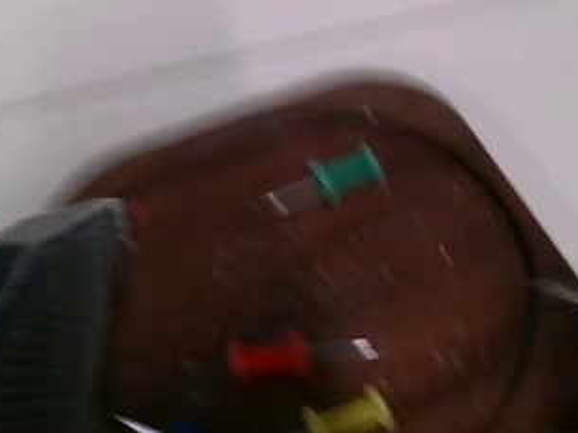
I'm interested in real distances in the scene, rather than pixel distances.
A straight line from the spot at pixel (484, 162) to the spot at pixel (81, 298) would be 111 mm long.
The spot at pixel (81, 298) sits 86 mm from the camera.
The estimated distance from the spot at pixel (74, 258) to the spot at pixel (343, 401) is 72 mm.
